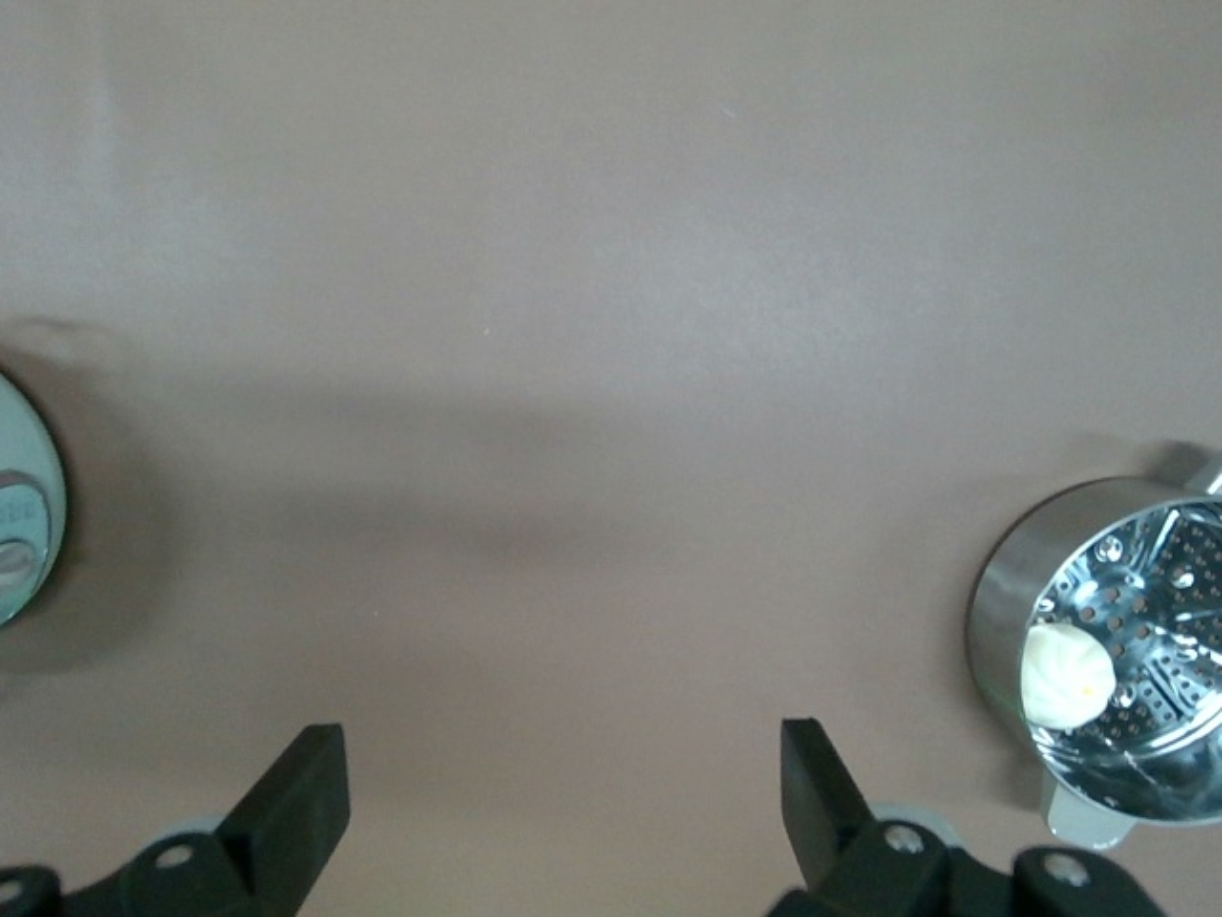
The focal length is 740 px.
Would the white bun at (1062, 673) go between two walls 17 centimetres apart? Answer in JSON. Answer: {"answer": true}
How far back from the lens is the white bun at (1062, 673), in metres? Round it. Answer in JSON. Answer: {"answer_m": 0.54}
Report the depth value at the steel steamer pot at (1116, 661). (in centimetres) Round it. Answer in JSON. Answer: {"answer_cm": 58}
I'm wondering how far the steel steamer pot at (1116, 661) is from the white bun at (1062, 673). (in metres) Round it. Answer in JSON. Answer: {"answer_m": 0.08}
